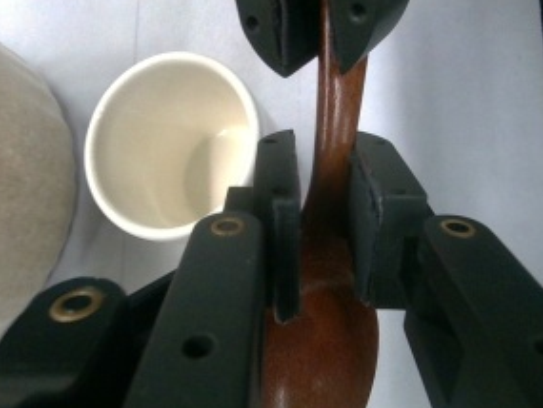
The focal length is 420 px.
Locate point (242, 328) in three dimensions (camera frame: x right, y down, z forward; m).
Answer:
(-0.004, 0.016, 0.053)

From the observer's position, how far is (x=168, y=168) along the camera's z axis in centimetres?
18.7

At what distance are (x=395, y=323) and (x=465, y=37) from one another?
13.3 centimetres

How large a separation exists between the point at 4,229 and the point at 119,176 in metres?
0.055

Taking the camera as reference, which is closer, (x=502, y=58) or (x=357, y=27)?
(x=357, y=27)

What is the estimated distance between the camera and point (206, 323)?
0.054m

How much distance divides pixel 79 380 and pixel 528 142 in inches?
7.31

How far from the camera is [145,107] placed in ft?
0.523

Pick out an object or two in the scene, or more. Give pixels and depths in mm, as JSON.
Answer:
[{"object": "brown wooden spoon", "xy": [336, 168], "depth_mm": 98}]

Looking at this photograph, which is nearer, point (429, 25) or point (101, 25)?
point (429, 25)

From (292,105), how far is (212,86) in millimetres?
58

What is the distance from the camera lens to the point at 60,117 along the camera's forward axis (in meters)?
0.210

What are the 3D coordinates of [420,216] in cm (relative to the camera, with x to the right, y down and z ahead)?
(2.9, 0.2, 7.9)

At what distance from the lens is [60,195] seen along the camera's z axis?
19.5cm

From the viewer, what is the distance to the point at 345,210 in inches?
4.06

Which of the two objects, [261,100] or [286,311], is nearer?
[286,311]

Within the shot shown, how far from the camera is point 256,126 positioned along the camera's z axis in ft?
0.431

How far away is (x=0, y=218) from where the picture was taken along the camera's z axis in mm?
164
